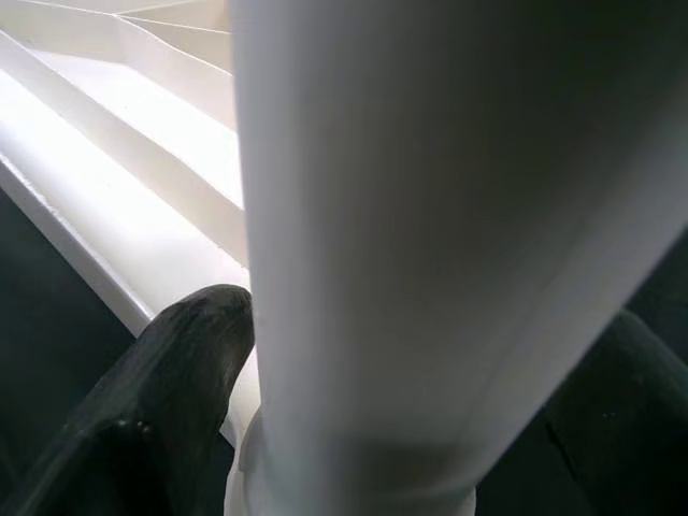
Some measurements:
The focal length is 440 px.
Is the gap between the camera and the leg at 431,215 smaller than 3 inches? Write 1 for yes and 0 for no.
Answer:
1
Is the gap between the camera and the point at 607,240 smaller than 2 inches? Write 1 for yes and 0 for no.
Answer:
0
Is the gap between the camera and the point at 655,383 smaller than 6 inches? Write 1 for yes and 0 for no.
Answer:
1
